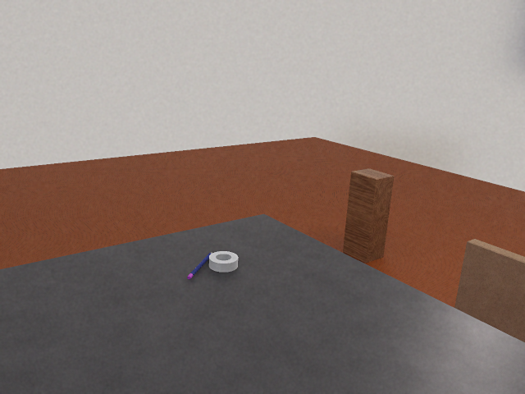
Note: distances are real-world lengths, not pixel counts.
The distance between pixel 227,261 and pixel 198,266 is 58 millimetres.
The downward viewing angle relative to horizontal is 18 deg.
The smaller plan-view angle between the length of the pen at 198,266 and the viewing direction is 15 deg.
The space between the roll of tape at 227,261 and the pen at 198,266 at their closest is 8 millimetres.
